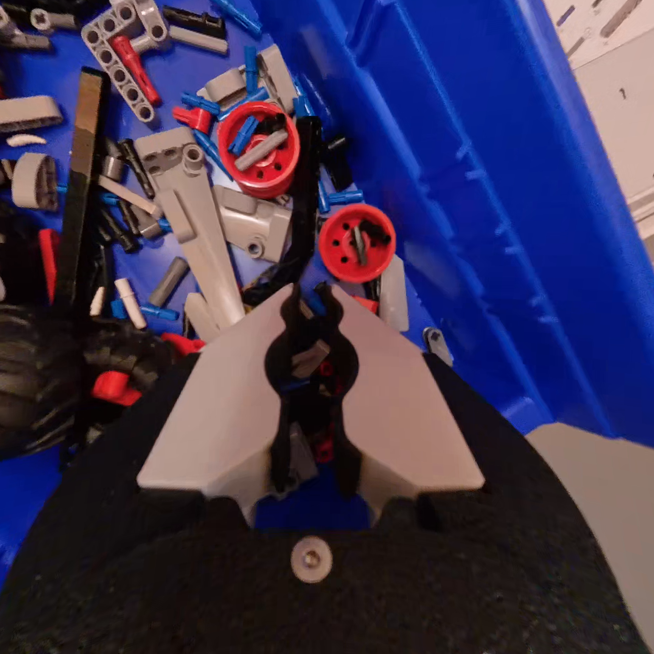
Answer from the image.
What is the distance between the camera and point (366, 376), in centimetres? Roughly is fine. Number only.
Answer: 9
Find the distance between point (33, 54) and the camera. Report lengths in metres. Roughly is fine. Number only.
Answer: 0.13
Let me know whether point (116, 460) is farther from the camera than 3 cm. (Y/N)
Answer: Y.
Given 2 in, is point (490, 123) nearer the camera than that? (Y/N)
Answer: N.
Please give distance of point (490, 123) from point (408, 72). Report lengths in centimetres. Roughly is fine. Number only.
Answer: 3
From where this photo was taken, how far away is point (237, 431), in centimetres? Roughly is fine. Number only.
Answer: 7
